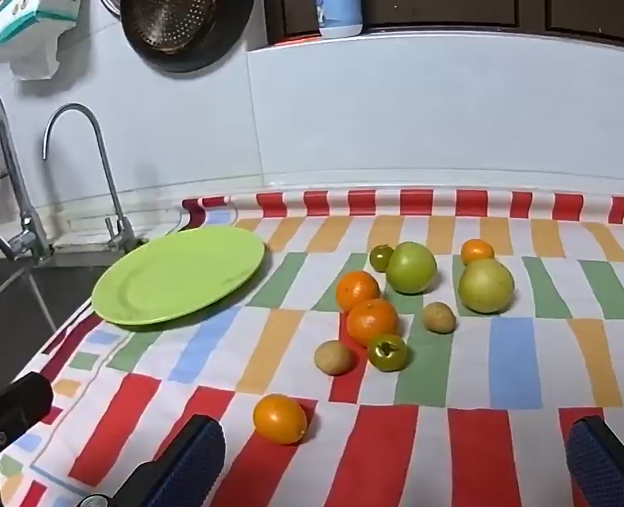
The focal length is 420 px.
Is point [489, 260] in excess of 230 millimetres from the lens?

Yep.

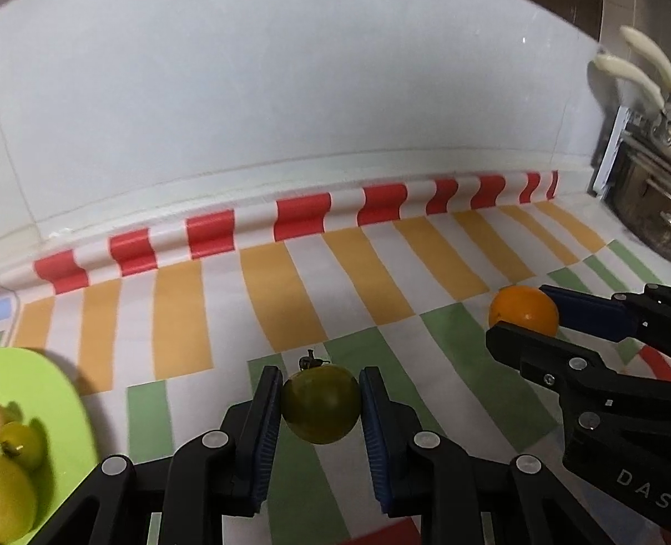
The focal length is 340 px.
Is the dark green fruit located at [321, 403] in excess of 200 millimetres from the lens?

Nope.

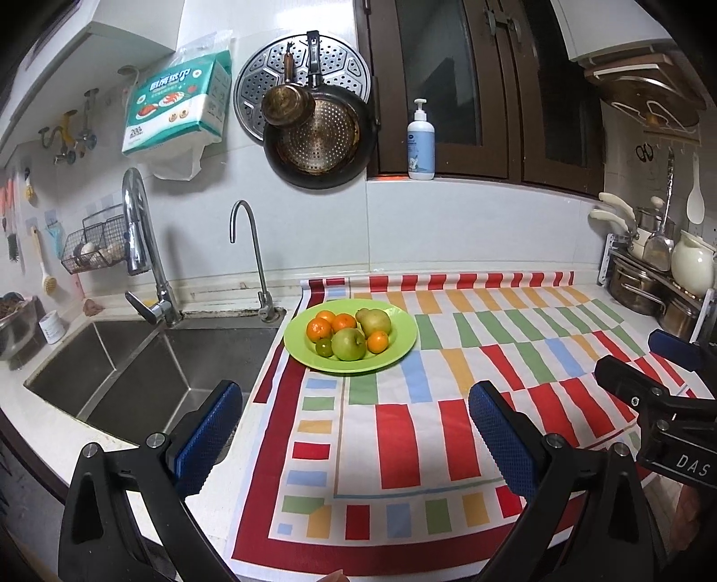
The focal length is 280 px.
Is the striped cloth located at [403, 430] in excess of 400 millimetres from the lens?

Nope.

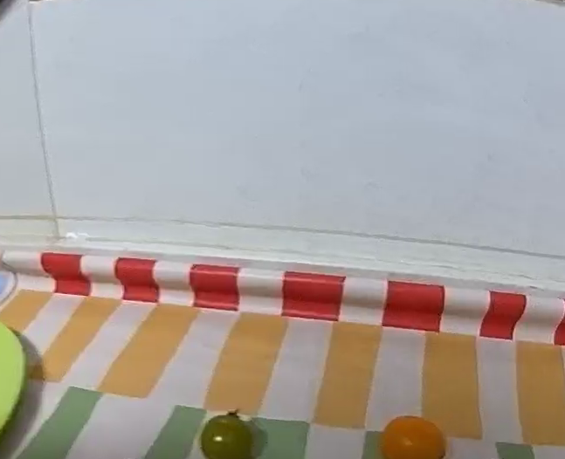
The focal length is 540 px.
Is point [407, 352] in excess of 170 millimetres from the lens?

Yep.

